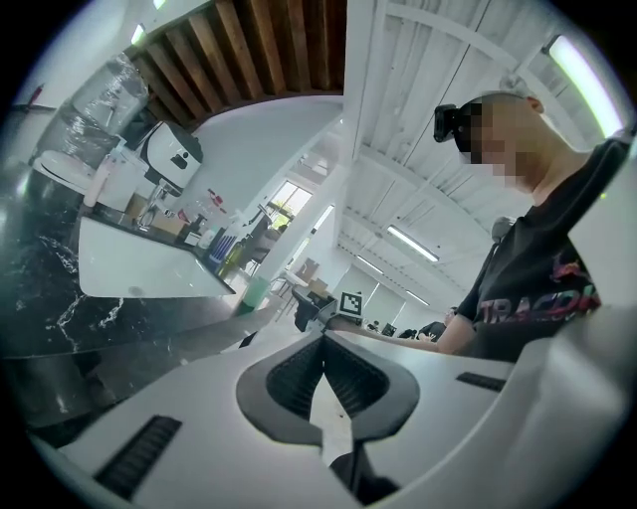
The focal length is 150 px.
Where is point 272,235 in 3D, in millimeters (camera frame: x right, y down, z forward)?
(-734, -304, 2188)

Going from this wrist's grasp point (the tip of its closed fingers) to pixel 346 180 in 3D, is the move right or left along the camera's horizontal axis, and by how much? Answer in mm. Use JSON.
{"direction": "right", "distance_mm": 397}

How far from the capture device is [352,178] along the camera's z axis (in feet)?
8.338

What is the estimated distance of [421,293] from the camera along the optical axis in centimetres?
397.1

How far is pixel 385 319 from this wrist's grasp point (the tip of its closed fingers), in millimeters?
4782

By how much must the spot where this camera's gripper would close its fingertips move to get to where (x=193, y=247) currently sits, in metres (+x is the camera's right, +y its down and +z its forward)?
(-0.555, -0.089, 0.422)

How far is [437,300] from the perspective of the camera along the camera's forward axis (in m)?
3.731

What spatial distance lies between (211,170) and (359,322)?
1.749 m

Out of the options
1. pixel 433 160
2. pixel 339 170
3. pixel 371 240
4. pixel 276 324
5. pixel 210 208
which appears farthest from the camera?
pixel 371 240

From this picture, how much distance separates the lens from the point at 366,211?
333.8 cm

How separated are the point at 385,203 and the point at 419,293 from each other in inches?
121.42

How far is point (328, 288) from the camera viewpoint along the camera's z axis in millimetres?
4865

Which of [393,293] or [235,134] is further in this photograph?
[393,293]

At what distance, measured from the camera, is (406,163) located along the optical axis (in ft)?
5.478

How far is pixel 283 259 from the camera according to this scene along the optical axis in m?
1.852

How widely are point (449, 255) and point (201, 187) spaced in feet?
13.664

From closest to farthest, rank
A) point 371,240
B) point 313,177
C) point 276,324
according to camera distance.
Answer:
point 276,324
point 371,240
point 313,177

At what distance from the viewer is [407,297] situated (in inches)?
156.62

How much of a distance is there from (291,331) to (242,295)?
2443mm

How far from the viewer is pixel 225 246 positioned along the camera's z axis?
58.8cm

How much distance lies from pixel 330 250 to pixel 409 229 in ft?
8.787

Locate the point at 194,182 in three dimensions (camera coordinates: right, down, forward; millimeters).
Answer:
(-1263, -731, 1150)

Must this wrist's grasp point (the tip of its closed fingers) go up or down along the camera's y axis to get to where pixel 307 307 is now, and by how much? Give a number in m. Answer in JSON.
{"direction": "down", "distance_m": 0.077}

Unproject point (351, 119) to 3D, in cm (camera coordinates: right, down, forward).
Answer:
(34.2, -150.7, 131.1)

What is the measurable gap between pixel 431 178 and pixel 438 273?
8.874ft

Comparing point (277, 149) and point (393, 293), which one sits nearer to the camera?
point (277, 149)

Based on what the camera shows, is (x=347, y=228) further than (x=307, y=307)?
Yes
